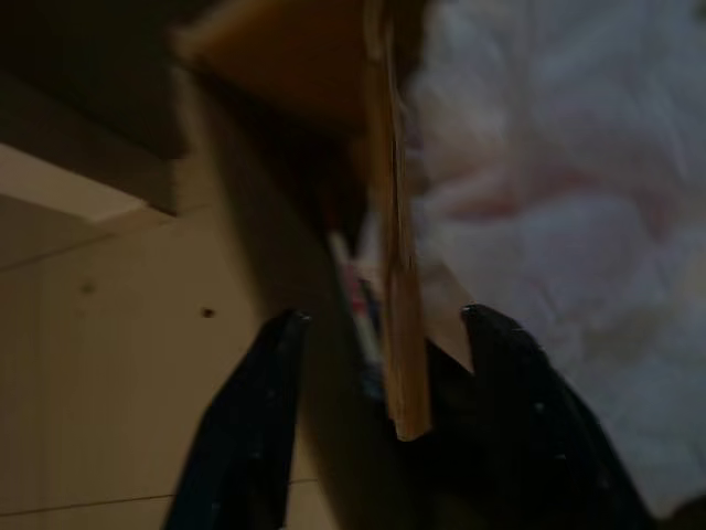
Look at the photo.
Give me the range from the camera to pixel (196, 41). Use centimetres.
24.5 cm
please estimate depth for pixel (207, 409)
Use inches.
3.0 in
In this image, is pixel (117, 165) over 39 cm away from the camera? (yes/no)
Yes
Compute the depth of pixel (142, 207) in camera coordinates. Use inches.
35.0 in
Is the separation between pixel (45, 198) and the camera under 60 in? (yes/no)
Yes
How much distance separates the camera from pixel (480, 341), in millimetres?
95 mm
